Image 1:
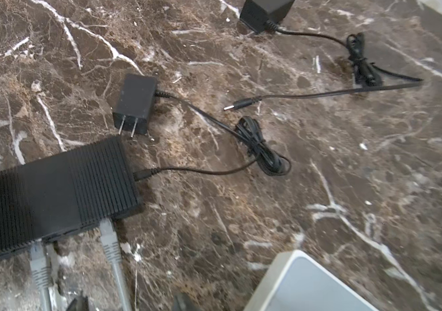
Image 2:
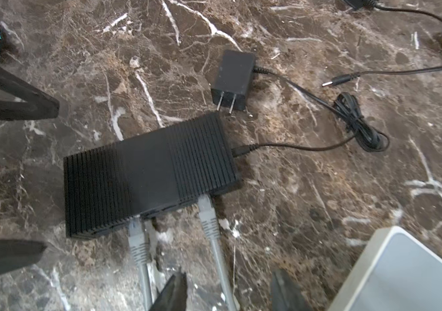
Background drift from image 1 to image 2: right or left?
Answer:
Right.
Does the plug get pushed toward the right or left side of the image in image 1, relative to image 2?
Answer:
Left.
